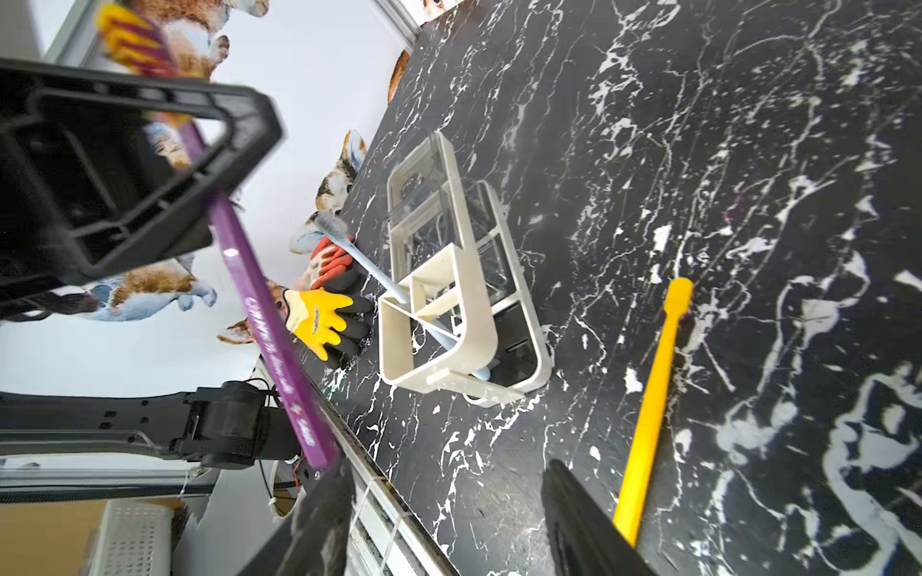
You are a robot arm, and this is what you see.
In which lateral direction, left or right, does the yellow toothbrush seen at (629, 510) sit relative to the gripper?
right
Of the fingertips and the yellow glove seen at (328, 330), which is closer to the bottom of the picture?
the fingertips
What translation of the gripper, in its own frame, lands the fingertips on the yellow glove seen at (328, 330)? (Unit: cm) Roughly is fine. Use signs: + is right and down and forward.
-18, 18, 35
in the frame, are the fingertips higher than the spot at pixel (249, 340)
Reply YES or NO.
NO
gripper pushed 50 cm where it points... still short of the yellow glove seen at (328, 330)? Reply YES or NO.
NO
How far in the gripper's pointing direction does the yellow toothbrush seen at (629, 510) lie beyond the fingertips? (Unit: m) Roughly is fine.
0.06
